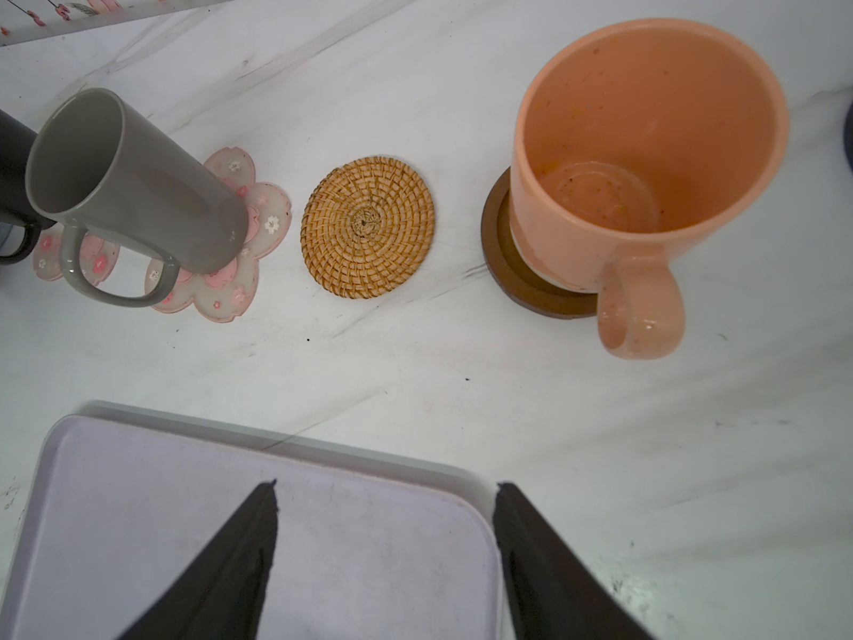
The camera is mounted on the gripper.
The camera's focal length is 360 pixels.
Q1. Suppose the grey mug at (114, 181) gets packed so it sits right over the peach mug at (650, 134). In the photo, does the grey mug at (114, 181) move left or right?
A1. right

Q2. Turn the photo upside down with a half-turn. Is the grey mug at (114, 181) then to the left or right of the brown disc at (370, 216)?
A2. right

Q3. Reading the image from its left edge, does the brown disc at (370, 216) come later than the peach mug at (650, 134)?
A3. no

